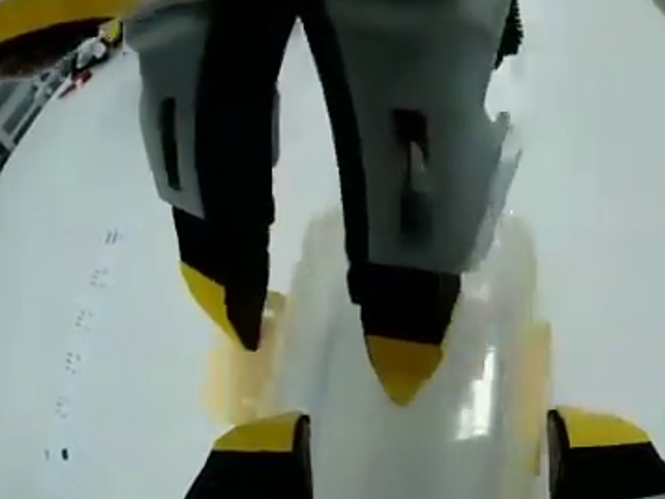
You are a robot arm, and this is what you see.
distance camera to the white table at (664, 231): 19.7 centimeters
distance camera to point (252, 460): 8.1 centimeters
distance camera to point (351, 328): 23.6 centimeters
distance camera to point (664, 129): 23.3 centimeters
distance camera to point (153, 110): 9.9 centimeters
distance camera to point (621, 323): 18.3 centimeters
